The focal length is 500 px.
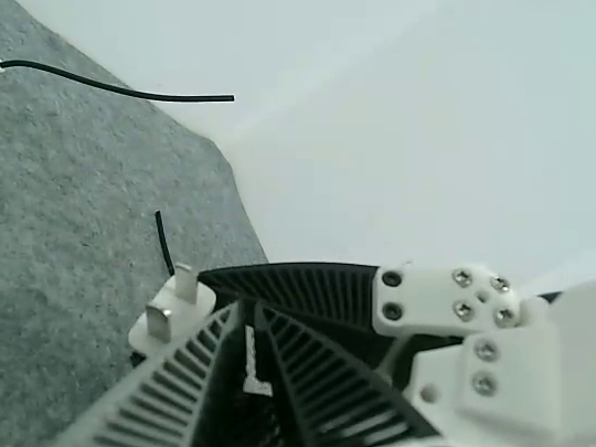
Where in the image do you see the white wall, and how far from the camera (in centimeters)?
(417, 108), 66.1 centimeters

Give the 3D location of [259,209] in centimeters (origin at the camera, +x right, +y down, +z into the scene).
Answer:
(-5.6, -2.1, 72.8)

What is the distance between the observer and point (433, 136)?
25.84 inches

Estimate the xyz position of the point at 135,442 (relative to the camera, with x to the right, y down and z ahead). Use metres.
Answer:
(-0.026, 0.035, 0.080)

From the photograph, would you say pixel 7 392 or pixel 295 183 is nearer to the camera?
pixel 7 392

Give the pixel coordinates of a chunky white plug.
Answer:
[169, 311]

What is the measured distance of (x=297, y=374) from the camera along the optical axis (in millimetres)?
102

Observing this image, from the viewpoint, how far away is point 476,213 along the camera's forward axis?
64.1 cm

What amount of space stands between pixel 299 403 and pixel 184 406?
0.070 feet

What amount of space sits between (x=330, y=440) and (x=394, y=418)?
12 millimetres

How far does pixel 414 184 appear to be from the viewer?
0.667 metres

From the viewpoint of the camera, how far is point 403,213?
2.204 ft

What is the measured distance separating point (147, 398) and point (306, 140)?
65.1 cm

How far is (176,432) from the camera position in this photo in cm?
8.4

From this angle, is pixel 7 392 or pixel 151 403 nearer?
pixel 151 403

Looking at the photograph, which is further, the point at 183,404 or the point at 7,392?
the point at 7,392

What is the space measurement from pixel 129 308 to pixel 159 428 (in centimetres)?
21.4

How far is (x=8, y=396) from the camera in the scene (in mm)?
199

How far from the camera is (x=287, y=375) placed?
10.2cm
